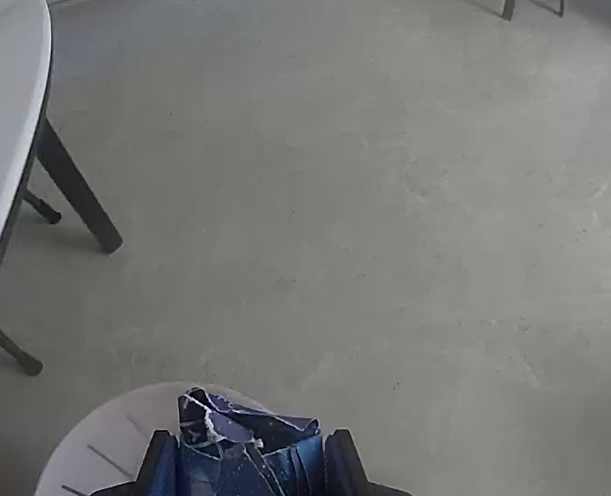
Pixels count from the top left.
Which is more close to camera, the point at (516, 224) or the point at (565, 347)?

The point at (565, 347)

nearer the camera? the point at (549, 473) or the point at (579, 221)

The point at (549, 473)

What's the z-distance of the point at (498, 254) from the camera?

1.137 meters

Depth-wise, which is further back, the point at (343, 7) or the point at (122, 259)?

The point at (343, 7)

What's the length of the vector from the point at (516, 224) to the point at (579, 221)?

0.181 meters

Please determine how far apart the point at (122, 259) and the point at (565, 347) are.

0.980 meters

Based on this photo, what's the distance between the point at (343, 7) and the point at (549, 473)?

1.588 meters

